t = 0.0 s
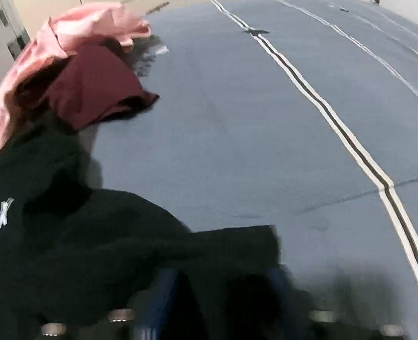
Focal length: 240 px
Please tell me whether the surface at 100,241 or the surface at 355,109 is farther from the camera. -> Probably the surface at 355,109.
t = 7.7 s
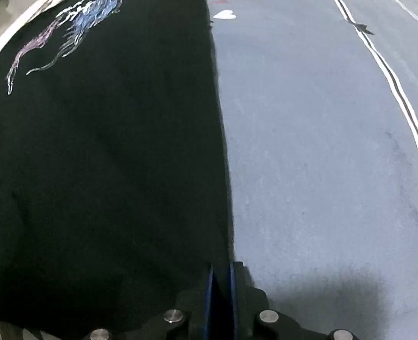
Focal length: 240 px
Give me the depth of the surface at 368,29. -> About 200 millimetres from the camera.
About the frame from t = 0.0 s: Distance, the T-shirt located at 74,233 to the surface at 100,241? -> Looks like 21 millimetres.
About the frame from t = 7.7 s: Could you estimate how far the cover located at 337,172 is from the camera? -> About 129 millimetres.
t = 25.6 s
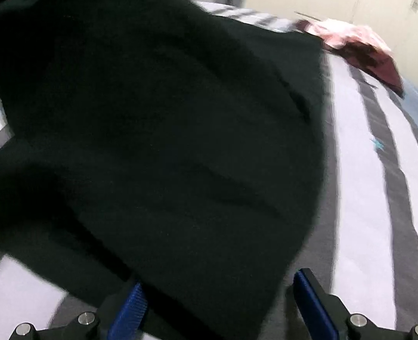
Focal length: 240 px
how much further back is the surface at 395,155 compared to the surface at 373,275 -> Approximately 117 millimetres.
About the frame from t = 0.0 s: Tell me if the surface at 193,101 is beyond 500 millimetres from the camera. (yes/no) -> No.
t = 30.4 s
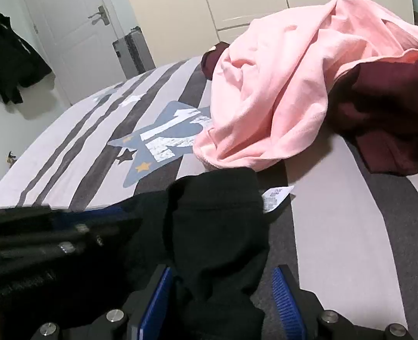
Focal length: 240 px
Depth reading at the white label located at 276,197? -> It's roughly 157 millimetres from the lens.
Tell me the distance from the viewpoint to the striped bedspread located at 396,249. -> About 102 millimetres.
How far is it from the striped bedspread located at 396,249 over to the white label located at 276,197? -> roughly 88 millimetres
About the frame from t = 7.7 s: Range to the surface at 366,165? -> It's 128 millimetres away.
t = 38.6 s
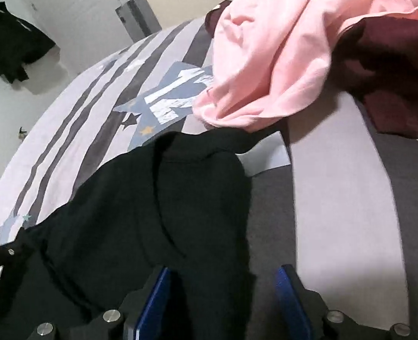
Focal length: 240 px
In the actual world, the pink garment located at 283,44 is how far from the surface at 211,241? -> It's about 139 millimetres.
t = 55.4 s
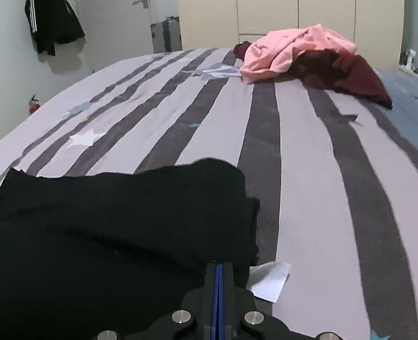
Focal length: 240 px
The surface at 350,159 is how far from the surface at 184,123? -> ~212 millimetres
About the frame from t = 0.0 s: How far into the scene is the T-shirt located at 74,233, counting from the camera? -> Roughly 129 millimetres.
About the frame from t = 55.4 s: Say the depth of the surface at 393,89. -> Roughly 513 millimetres from the viewpoint.
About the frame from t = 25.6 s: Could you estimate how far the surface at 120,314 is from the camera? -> Estimated at 71 millimetres.
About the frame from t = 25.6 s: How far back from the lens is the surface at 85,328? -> Approximately 58 millimetres.
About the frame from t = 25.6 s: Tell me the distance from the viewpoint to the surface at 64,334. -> Estimated at 53 millimetres.
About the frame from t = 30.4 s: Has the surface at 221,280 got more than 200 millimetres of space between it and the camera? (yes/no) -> No.
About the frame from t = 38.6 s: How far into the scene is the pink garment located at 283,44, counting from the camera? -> I'd estimate 146 millimetres.
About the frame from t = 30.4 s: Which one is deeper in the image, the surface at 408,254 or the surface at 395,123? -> The surface at 395,123 is further.
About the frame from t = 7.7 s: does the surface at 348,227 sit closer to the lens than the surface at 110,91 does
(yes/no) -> Yes.
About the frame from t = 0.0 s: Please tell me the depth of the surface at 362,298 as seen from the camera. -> That's 97 millimetres.
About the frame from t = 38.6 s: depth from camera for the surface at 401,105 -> 125 millimetres, roughly.
